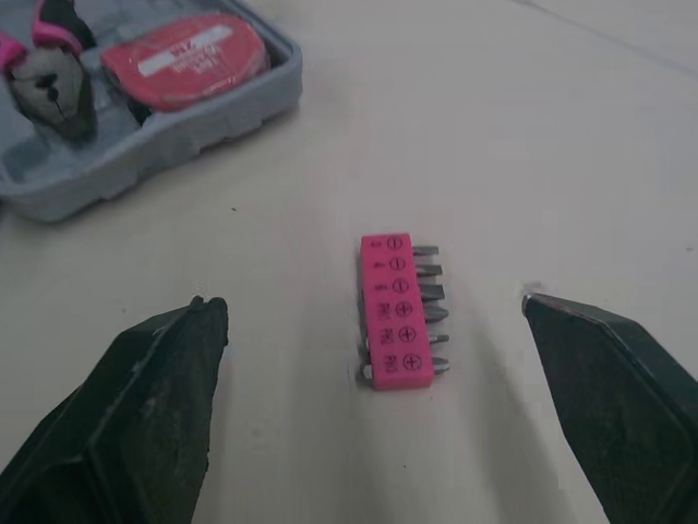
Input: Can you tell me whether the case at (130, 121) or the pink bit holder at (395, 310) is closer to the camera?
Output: the pink bit holder
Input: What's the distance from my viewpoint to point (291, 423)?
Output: 11.1 cm
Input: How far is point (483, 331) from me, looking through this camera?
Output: 12.3 cm
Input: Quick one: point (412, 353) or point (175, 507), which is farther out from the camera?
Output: point (412, 353)
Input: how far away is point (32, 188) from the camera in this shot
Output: 13.6 cm
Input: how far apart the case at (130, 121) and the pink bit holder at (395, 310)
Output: 13.6 cm
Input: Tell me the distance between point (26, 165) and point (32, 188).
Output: 2.7 cm
